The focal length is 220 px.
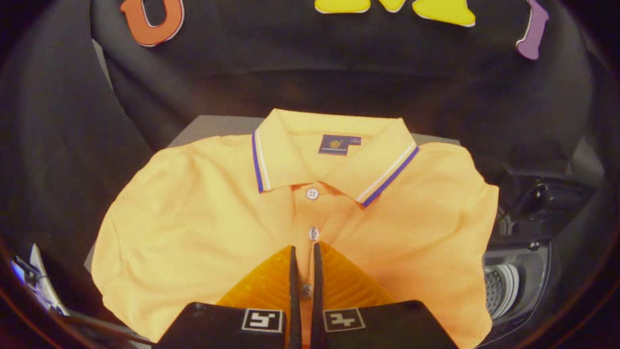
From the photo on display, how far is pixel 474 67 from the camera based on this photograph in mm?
386

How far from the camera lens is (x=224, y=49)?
19.49 inches

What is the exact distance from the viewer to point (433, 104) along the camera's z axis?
534 mm

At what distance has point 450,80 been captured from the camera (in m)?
0.449

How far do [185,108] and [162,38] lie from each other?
34.4cm

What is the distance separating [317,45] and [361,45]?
11.1 centimetres

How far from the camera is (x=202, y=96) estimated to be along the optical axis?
26.03 inches

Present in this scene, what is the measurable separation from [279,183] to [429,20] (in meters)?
0.535

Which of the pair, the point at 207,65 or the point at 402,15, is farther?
the point at 207,65

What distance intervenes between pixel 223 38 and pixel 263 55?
14.0 centimetres

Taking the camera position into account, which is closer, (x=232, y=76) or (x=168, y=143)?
(x=232, y=76)

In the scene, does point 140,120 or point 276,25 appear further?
point 140,120

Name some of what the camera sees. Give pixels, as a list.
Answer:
- orange polo shirt [194,230]

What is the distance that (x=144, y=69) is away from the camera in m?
0.556

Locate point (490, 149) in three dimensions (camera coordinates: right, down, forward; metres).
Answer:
(0.694, -0.099, 0.613)

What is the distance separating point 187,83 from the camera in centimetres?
61.4

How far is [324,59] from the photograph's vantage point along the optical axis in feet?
1.604

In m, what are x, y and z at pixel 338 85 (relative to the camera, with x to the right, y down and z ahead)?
(0.079, -0.279, 0.552)
